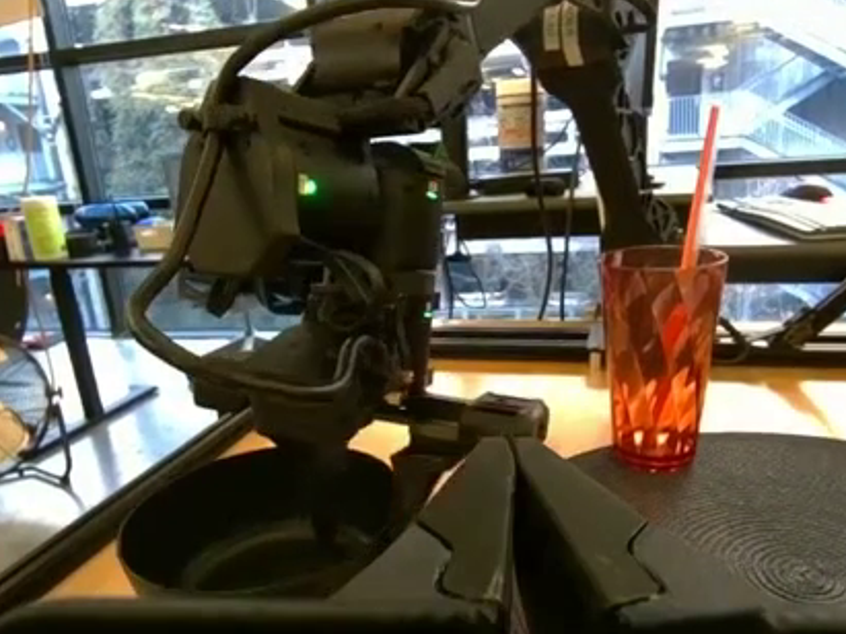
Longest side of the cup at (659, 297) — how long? around 176 millimetres
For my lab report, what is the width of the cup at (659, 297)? around 74 millimetres
